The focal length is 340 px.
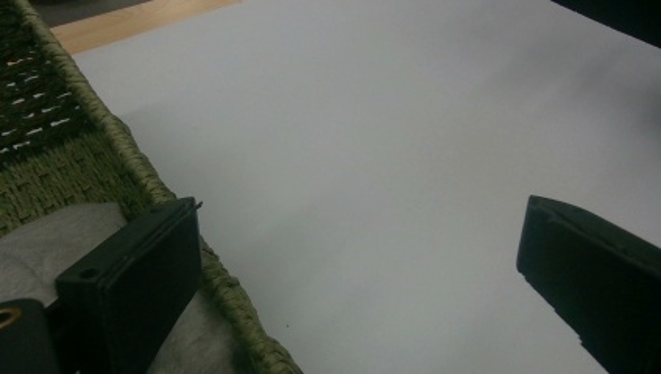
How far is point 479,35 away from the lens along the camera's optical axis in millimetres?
431

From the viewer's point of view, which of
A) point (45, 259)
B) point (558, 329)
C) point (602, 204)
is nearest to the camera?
point (45, 259)

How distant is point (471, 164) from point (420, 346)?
167mm

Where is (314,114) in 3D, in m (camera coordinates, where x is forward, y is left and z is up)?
(0.318, 0.015, 0.068)

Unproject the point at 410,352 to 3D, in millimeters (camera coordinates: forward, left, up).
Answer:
(207, -49, -102)

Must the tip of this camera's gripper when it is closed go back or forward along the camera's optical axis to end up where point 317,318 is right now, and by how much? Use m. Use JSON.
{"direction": "forward", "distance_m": 0.099}

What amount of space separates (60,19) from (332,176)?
352mm

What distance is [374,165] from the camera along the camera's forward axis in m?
0.289

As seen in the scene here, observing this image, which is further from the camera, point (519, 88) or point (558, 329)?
point (519, 88)

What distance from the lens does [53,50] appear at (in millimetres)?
153

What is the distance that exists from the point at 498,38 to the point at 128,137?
1.486 feet

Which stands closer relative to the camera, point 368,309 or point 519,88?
point 368,309

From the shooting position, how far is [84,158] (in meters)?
0.254

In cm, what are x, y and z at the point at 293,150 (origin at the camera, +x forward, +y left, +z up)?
(29.0, 3.1, 3.2)

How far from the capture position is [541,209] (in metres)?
0.079

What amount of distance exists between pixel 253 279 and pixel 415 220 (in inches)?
5.04

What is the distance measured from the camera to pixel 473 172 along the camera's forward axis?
0.296 m

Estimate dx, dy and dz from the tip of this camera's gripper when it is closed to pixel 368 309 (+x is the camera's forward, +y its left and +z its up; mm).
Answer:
(106, -15, -72)

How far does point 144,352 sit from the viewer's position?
0.218 feet

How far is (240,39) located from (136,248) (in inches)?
14.18

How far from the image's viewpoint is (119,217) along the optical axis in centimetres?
20.1

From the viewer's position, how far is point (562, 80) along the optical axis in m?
0.392

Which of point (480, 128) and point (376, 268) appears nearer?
point (376, 268)

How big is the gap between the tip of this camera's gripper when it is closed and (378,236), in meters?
0.142

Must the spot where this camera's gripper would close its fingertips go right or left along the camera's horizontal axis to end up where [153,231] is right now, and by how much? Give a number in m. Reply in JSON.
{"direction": "left", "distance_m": 0.048}

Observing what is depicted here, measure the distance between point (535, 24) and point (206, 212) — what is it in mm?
493

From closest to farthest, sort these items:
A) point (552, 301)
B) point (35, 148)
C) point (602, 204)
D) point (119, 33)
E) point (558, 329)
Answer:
point (552, 301) < point (558, 329) < point (35, 148) < point (602, 204) < point (119, 33)
